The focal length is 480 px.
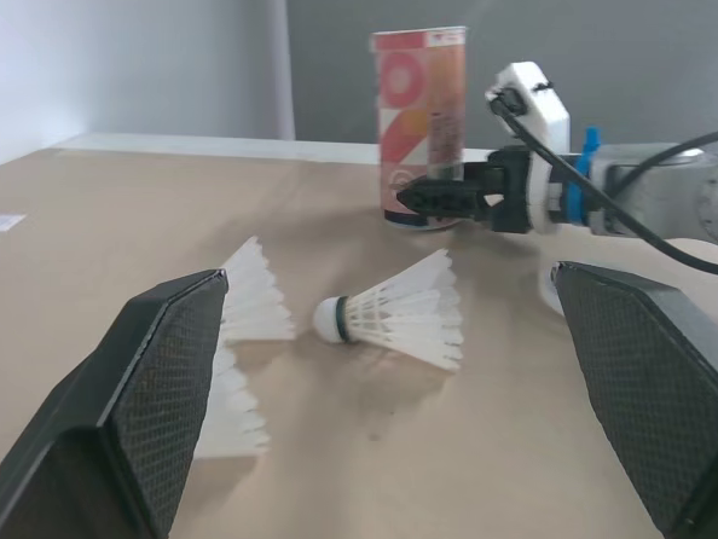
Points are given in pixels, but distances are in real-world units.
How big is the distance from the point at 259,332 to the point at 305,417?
6.4 cm

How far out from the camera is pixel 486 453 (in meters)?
0.202

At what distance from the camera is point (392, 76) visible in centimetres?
35.4

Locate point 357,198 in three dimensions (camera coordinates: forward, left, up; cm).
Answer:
(45.8, 0.2, 6.8)

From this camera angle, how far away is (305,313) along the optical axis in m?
0.287

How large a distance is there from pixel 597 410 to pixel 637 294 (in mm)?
24

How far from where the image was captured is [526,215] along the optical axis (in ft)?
1.056

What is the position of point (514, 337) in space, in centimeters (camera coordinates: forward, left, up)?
(26.6, -8.6, -3.8)

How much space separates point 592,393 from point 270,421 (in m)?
0.163

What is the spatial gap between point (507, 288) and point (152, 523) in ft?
0.917

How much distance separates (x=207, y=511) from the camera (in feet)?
0.592

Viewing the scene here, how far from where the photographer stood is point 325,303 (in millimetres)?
259

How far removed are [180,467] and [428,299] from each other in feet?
0.646

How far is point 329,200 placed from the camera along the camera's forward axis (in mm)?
456

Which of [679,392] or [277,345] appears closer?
[679,392]

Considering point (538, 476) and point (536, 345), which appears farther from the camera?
point (536, 345)

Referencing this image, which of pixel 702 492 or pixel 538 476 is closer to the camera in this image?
pixel 702 492

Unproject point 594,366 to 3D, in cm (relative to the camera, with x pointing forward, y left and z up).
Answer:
(8.6, -4.2, -1.8)

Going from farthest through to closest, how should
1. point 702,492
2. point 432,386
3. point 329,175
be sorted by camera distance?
1. point 329,175
2. point 432,386
3. point 702,492

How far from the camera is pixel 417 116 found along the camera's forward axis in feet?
1.181

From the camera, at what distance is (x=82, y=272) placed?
1.129ft

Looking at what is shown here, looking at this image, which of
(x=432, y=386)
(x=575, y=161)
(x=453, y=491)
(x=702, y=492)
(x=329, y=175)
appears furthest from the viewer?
(x=329, y=175)

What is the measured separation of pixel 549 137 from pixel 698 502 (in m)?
0.277
